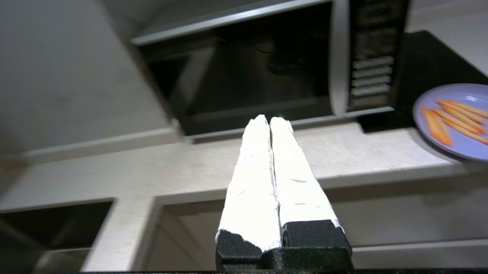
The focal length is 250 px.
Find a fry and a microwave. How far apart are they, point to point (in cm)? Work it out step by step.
Fry: at (458, 128), depth ≈ 47.7 cm
Microwave: at (294, 60), depth ≈ 47.9 cm
Difference across the image ≈ 34.5 cm
Depth difference = 47.9 - 47.7 = 0.2 cm
Total distance = √(difference across the image² + depth difference²) = √(34.5² + 0.2²) = 34.5 cm
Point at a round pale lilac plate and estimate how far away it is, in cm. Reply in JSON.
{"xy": [468, 93], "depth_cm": 51.5}
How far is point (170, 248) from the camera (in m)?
0.636
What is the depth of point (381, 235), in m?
0.639
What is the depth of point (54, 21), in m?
0.514
